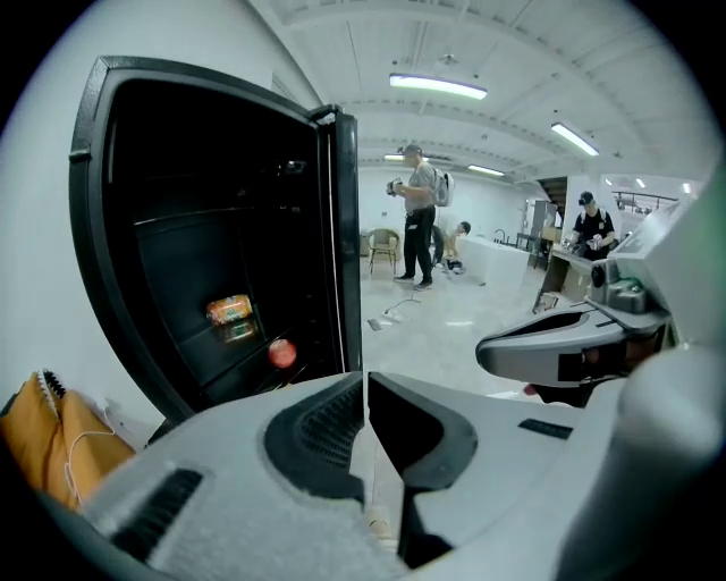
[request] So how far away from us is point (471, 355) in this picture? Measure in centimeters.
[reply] approximately 104.1 centimeters
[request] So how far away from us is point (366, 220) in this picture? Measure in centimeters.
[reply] approximately 484.6 centimeters
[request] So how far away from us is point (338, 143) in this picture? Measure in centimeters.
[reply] approximately 25.3 centimeters
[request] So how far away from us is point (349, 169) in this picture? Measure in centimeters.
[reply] approximately 28.0 centimeters
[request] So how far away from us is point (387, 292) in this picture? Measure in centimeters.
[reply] approximately 200.7 centimeters
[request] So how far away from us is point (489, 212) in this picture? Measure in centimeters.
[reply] approximately 412.9 centimeters
